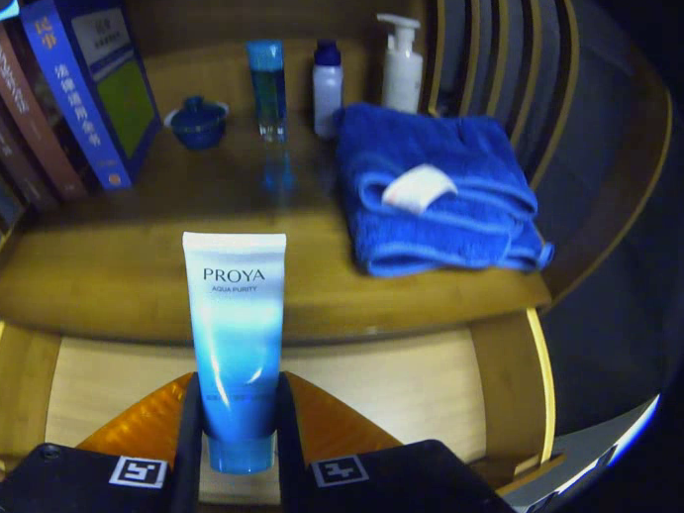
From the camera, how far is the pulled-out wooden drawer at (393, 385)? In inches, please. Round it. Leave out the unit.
12

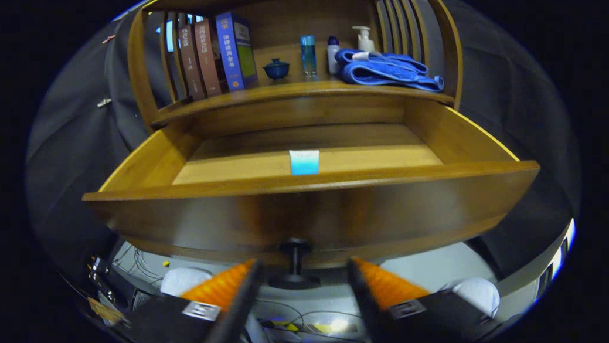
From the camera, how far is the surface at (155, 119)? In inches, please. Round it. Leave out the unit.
10

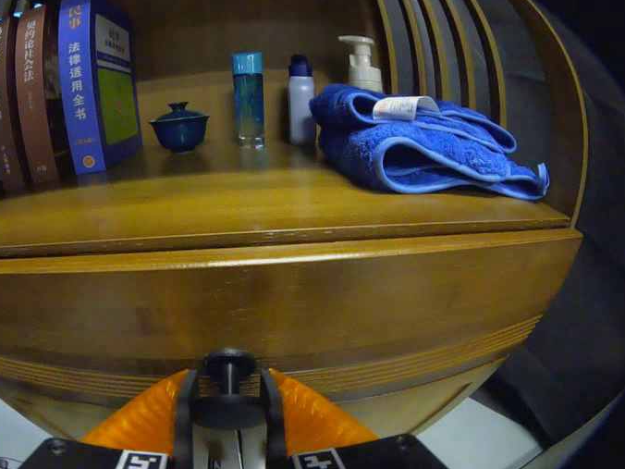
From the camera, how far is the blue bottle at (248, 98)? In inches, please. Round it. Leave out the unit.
12

